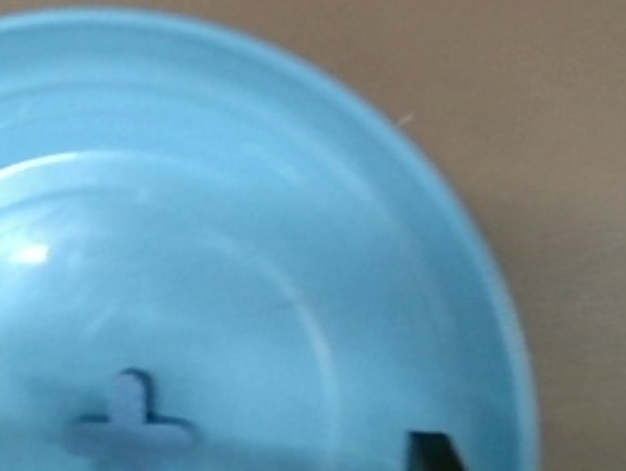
Could you estimate how far point (3, 141) is from the camera in centimetres? About 19.5 cm.
In this picture, how far from the camera is point (314, 316) in centimetres? The camera is 21.3 cm from point (314, 316).
How far is point (447, 171) from where the picture was taken in centimetres? I'd say 22.4 cm.
